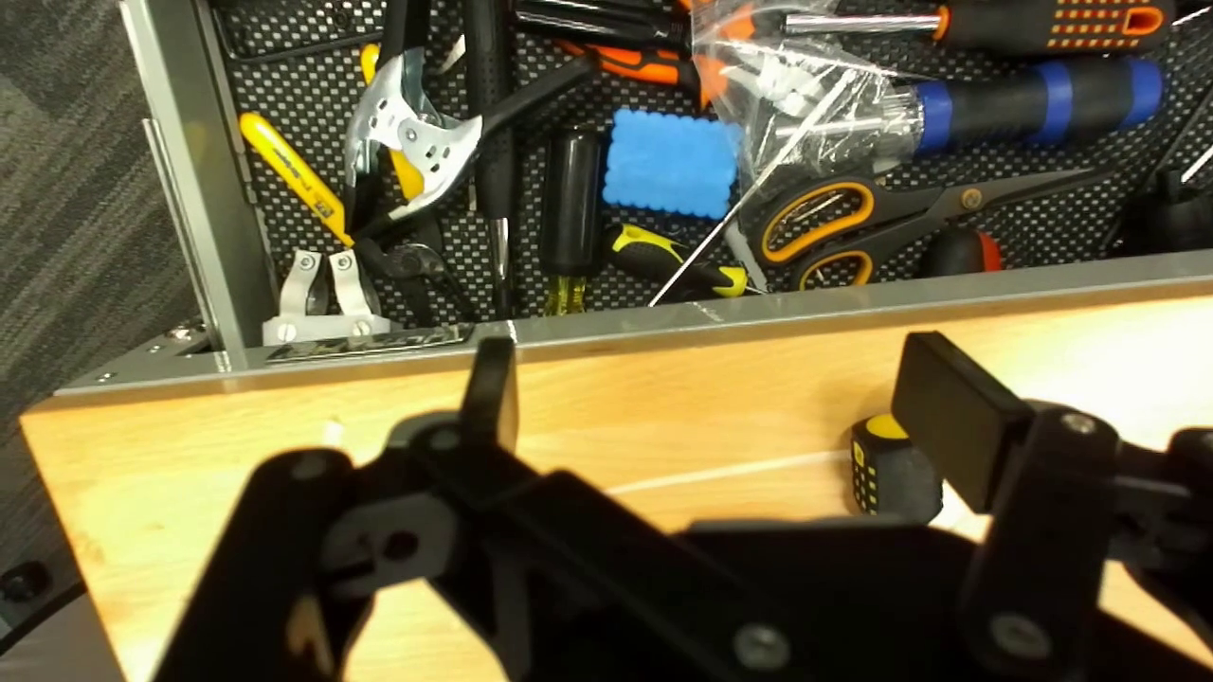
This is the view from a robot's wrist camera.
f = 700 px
If you rotated the image a half turn, which side of the blue block at x=671, y=157 would the blue-banded handle at x=1084, y=98 be on, right or left?
(A) left
(B) right
-> A
If image x increased to the left instead, would the x of the blue-banded handle at x=1084, y=98 minus the x of the blue block at x=671, y=157 be negative or positive?
(A) negative
(B) positive
-> A
If a scanner read this picture from top to bottom, which of the blue block at x=671, y=157 or the screwdriver at x=996, y=34 would get scanned first?
(A) the screwdriver
(B) the blue block
-> A
